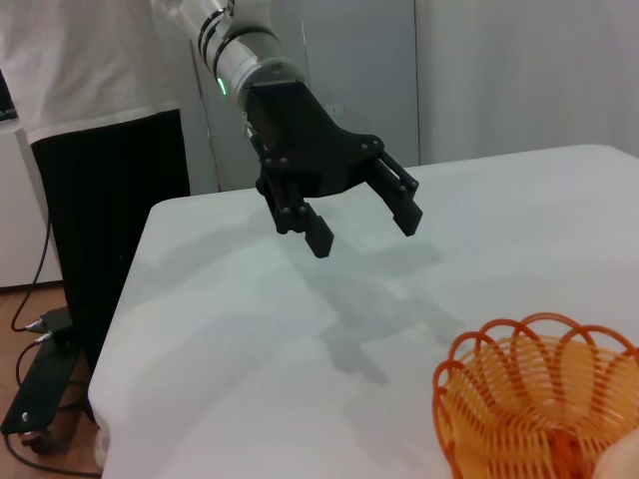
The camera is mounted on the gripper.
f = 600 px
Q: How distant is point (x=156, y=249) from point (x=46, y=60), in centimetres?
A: Approx. 62.8 centimetres
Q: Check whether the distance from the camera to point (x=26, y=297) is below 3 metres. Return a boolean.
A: True
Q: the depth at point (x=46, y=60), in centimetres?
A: Approx. 106.9 centimetres
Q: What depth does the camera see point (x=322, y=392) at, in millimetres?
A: Approx. 408 millimetres
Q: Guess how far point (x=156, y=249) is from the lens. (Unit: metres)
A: Approx. 0.633 metres
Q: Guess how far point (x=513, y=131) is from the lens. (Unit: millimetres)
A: Approx. 1433 millimetres
